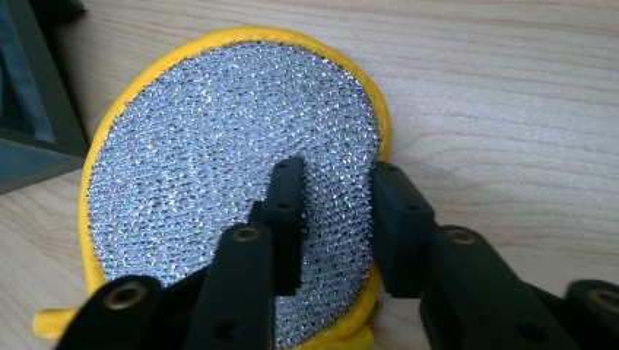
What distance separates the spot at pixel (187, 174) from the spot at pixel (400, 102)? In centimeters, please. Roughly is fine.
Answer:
Just about 8 centimeters.
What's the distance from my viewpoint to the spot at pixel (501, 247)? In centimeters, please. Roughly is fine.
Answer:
It's 10 centimeters away.
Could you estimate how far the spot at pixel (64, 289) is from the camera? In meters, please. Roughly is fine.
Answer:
Close to 0.15 meters.
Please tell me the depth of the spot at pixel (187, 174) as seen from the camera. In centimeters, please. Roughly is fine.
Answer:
The spot at pixel (187, 174) sits about 10 centimeters away.
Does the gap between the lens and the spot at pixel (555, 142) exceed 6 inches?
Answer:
no
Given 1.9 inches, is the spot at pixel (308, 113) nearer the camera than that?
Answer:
no
